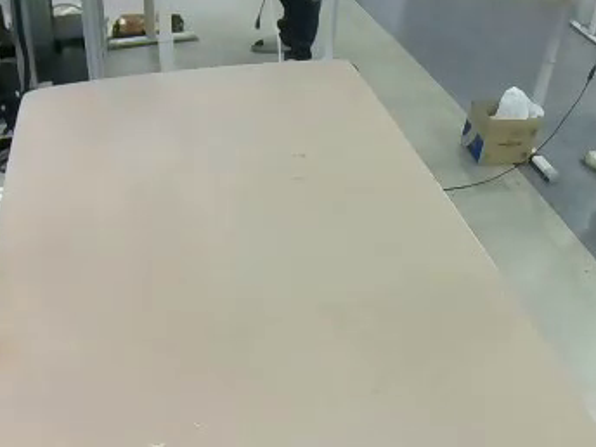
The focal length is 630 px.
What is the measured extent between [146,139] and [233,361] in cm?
44.7

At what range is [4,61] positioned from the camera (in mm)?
2658

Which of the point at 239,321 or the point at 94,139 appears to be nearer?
the point at 239,321

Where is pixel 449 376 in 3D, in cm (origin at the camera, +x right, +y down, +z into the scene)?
(15.4, 15.4, 60.2)

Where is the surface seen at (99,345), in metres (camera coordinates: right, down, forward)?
(-0.208, 0.125, 0.616)

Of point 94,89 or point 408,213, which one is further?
point 94,89

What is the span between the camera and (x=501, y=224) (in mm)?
2312

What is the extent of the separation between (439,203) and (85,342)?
490mm

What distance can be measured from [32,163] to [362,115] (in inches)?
20.92

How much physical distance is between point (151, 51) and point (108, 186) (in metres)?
2.864

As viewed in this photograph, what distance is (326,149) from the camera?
36.31 inches

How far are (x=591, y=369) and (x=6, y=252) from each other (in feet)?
5.633

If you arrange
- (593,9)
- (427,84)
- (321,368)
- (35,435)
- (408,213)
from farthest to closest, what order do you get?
(593,9) → (427,84) → (408,213) → (321,368) → (35,435)

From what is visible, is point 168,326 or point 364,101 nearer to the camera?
point 168,326

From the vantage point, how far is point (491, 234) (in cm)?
226.1

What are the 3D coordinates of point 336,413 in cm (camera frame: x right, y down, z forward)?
(3.6, 17.8, 56.4)

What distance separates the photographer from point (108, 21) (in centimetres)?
358.0

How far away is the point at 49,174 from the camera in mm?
852

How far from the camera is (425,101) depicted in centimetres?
301.4

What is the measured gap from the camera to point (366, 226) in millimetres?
784

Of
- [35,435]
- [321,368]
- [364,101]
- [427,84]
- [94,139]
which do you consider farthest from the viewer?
[427,84]

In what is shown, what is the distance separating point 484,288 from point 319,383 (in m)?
0.242

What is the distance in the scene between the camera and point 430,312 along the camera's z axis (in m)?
0.671
